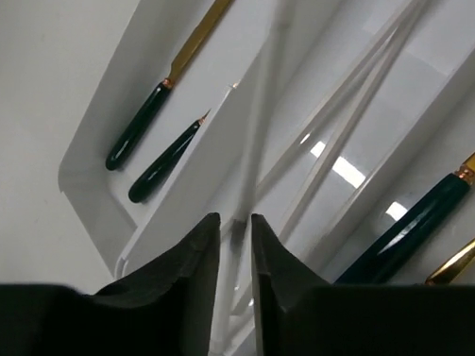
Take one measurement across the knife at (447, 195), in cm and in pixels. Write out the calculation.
True size ≈ 1.1 cm
Opposite edges: (436, 185), (457, 205)
Apparent size = √((457 - 436)² + (205 - 185)²) = 29 px
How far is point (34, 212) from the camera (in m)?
0.370
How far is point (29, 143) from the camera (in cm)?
38.9
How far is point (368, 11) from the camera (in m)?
0.183
